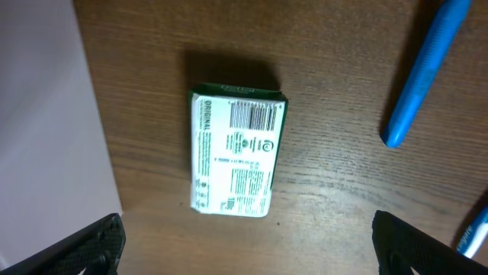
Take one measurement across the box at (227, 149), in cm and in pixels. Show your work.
Actual size ≈ 5.2 cm
Opposite edges: (191, 147), (277, 153)
Size in the image = √((277 − 191)² + (153 − 147)²) = 86 px
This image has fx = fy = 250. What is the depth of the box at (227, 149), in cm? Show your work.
Distance = focal length × actual size / size in the image = 250 × 5.2 / 86 = 15.1 cm
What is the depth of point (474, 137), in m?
0.166
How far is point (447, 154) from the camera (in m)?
0.173
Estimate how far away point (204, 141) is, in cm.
14.7
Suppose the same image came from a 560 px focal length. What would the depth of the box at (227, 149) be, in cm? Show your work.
Distance = focal length × actual size / size in the image = 560 × 5.2 / 86 = 33.9 cm
